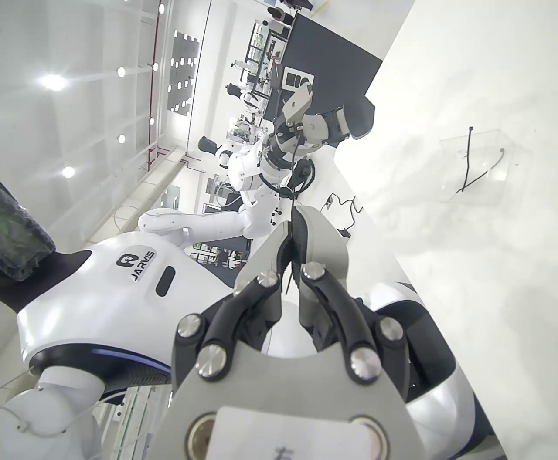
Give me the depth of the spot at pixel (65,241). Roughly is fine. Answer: 128 inches.
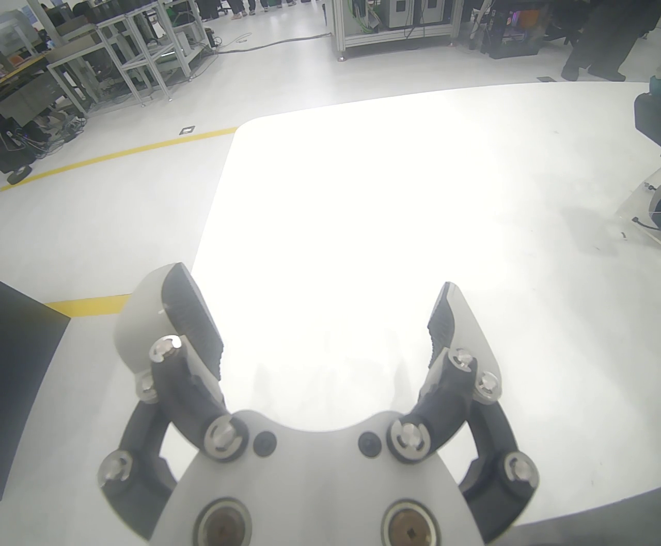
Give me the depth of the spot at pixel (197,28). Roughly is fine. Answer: 116 inches.
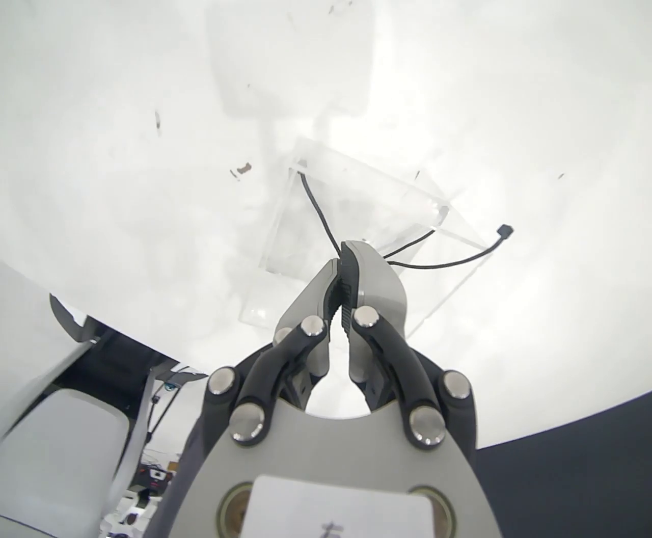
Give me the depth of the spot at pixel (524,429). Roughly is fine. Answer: 12 inches.
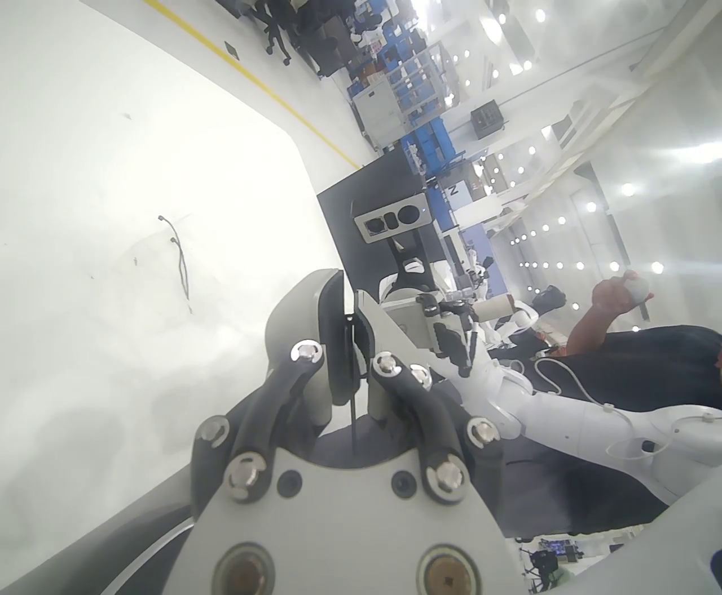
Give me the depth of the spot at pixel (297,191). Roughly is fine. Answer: 26 inches.
